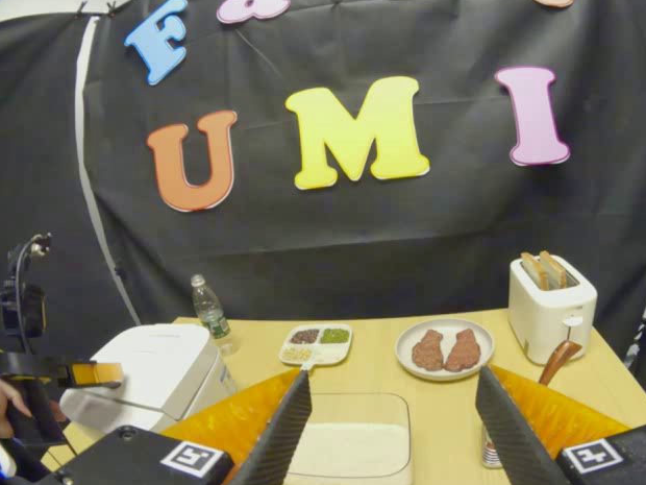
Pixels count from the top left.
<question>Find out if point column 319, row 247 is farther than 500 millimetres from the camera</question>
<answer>yep</answer>
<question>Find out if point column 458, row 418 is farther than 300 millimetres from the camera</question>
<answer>yep</answer>
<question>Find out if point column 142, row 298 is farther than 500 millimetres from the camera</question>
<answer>yep</answer>
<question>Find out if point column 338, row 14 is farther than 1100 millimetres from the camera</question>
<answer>nope</answer>
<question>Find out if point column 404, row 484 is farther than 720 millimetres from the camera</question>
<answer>nope</answer>
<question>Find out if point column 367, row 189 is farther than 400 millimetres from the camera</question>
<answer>yep</answer>
